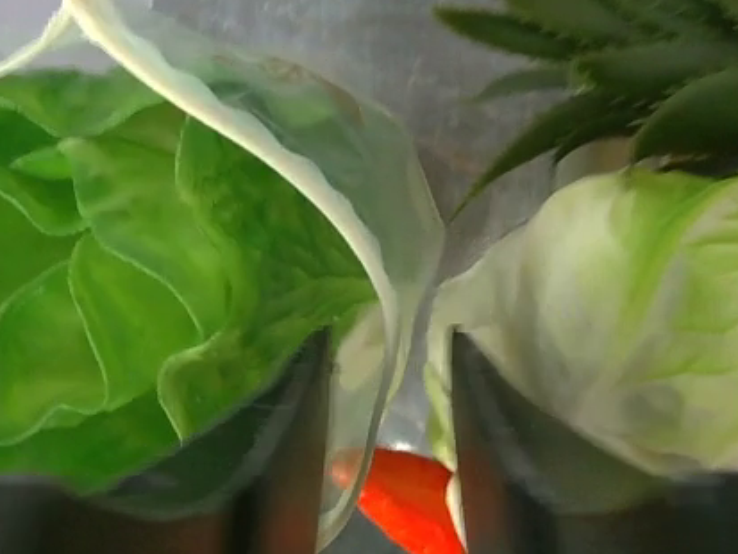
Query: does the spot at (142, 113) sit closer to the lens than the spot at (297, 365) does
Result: no
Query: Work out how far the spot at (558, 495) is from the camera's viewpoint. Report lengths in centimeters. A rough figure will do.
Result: Maybe 7 centimetres.
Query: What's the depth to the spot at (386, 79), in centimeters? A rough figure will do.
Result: Its depth is about 37 centimetres.
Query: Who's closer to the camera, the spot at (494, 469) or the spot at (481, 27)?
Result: Closer: the spot at (494, 469)
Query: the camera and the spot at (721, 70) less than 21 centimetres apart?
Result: yes
